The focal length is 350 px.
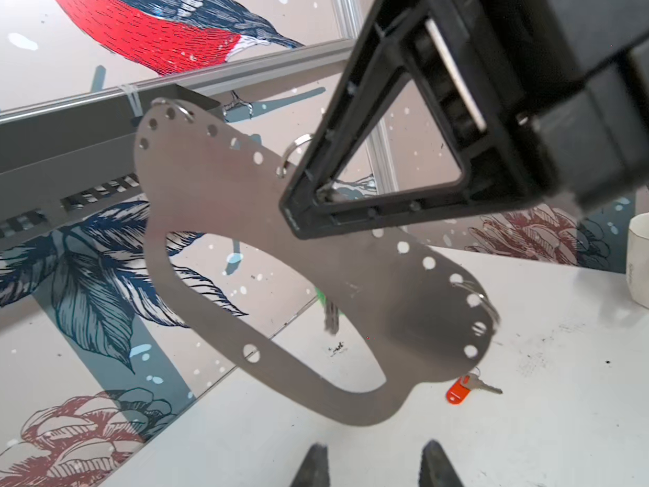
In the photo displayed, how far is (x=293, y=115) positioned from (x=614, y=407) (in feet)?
2.179

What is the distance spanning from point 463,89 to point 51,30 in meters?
0.583

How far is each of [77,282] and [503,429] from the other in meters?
0.576

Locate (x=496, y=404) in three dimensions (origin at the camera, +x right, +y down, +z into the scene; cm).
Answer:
(21.2, 18.4, 40.3)

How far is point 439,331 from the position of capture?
11.8 cm

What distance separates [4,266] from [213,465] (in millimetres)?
341

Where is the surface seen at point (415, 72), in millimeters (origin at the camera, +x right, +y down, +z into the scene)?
(25, -42, 93)

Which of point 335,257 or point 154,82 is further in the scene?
point 154,82

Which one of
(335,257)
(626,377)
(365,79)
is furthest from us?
(626,377)

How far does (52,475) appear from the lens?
518 millimetres

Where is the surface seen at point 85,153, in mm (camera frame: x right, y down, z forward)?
(-221, -79, 369)

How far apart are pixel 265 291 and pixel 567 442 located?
1.756 ft

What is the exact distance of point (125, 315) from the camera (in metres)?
0.567

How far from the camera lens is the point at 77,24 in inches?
19.78

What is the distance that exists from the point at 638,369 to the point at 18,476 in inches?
30.79

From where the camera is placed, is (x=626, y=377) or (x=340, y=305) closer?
(x=340, y=305)

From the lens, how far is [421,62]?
0.090 meters

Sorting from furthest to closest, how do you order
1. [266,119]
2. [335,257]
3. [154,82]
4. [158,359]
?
[266,119] → [158,359] → [154,82] → [335,257]

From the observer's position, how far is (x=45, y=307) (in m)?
0.508

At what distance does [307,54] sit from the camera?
2.179 ft

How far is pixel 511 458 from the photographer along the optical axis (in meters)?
0.344

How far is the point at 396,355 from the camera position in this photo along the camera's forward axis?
0.415 ft

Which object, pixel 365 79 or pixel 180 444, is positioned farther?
pixel 180 444
